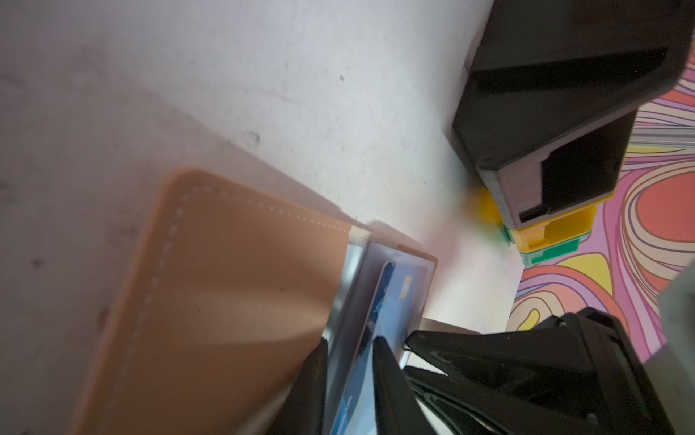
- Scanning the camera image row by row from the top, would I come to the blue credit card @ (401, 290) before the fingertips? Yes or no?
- Yes.
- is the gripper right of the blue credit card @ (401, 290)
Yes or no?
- no
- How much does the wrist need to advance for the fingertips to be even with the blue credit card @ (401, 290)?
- The fingertips would come level with the blue credit card @ (401, 290) after a forward move of 2.3 cm.
